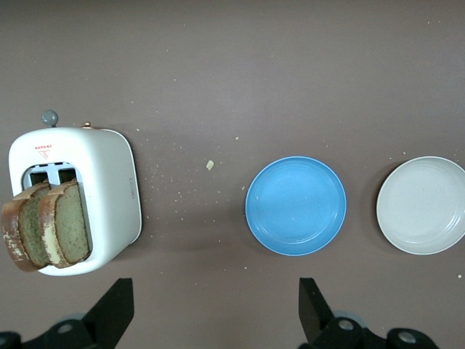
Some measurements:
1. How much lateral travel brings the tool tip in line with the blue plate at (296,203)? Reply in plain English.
13 centimetres right, approximately.
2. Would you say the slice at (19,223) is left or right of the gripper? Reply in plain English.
It's left for the slice at (19,223).
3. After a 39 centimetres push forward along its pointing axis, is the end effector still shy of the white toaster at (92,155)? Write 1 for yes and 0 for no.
0
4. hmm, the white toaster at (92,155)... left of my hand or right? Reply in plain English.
Should be left.
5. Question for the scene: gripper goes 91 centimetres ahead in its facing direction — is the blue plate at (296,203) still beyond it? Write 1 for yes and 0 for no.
0
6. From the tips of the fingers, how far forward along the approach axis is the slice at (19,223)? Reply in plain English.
18 centimetres ahead.
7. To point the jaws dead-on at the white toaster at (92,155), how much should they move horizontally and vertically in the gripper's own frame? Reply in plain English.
You'd move 20 centimetres left and 7 centimetres up.
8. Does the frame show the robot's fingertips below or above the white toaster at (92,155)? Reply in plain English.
The robot's fingertips appear below the white toaster at (92,155) in the frame.
